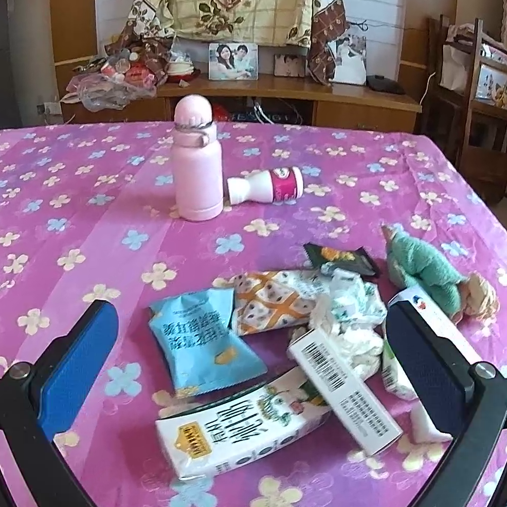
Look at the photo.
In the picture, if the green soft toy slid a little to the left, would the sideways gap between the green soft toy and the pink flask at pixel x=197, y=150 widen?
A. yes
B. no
B
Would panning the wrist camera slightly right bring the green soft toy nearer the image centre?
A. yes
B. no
A
